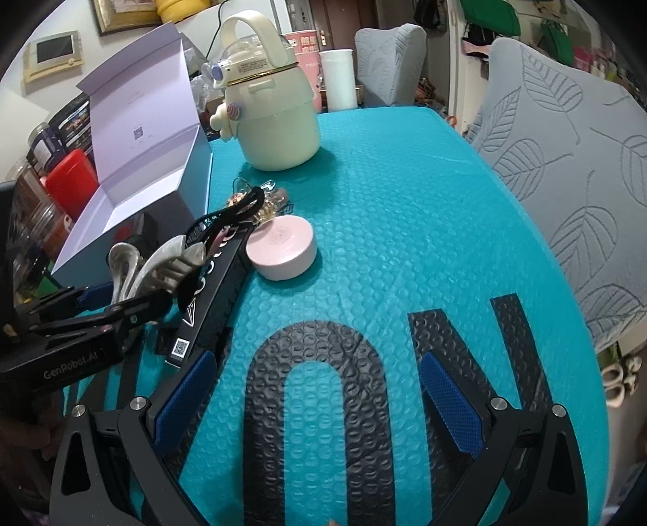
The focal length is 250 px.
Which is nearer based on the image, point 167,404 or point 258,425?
point 167,404

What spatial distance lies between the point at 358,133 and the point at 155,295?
30.7 cm

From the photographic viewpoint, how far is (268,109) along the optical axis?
19.6cm

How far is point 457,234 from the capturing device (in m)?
0.173

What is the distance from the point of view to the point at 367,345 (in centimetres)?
13.9

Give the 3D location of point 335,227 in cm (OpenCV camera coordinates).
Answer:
(1.3, -3.9, 19.8)

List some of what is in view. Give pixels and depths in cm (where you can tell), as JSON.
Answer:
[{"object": "pink case", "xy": [283, 247], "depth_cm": 16.4}, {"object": "leaf-pattern cover", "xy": [566, 162]}, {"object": "black box", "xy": [218, 283], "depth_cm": 15.3}, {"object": "teal mat", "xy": [404, 202], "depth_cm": 20.3}]

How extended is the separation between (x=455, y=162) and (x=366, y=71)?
647 millimetres

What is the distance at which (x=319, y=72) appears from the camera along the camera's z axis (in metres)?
0.322

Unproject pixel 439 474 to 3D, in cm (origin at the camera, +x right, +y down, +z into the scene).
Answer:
(6.3, 10.3, 8.6)

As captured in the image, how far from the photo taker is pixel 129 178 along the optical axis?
31.4cm

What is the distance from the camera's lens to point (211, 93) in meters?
0.389

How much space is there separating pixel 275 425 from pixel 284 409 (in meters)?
0.011

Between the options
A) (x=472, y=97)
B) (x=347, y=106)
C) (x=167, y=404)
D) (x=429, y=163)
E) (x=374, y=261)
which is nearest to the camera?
(x=167, y=404)

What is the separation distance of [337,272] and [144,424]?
0.145 meters

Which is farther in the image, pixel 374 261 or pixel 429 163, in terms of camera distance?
pixel 429 163

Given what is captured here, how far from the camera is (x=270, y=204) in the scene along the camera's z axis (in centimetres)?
19.2

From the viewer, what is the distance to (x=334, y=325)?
150mm
